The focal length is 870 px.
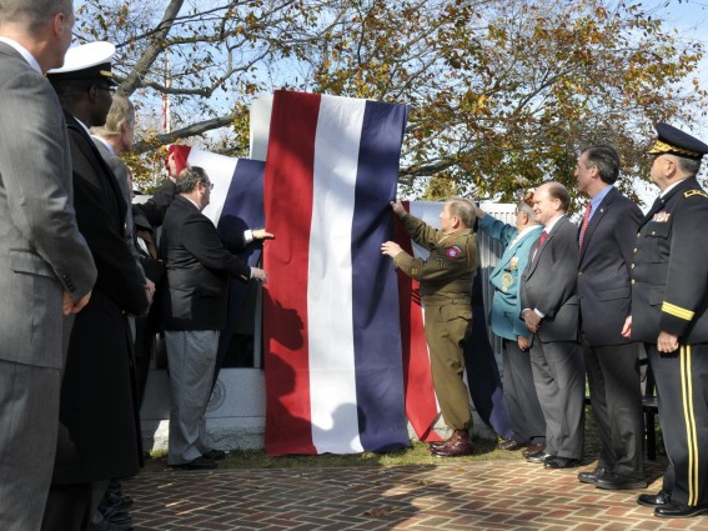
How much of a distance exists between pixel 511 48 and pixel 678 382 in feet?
32.4

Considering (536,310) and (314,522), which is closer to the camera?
(314,522)

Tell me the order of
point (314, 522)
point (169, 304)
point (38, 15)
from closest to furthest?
point (38, 15)
point (314, 522)
point (169, 304)

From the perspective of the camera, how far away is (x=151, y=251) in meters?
6.12

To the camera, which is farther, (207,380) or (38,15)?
(207,380)

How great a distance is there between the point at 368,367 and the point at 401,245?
3.35 ft

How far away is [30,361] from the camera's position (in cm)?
234

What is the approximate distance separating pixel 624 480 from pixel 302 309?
264cm

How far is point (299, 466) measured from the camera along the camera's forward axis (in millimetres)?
6268

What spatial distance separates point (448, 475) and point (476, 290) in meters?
1.83

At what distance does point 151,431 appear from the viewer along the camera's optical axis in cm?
652

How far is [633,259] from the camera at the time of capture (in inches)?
200

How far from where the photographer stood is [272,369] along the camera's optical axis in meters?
6.61

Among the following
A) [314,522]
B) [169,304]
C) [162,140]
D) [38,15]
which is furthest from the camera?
[162,140]

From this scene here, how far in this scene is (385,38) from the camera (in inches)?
509

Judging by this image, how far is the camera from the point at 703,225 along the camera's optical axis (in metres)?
4.65

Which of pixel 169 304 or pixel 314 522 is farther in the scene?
pixel 169 304

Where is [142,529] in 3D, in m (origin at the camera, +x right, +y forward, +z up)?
(-1.11, 4.62, -1.39)

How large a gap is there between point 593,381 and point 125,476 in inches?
144

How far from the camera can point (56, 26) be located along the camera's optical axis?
2.51 m

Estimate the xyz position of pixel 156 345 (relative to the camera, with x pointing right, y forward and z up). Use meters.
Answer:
(-1.50, 6.65, -0.61)

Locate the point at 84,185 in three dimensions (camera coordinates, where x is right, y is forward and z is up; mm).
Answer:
(-901, 2927, 267)

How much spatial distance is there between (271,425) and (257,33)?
8.15 m
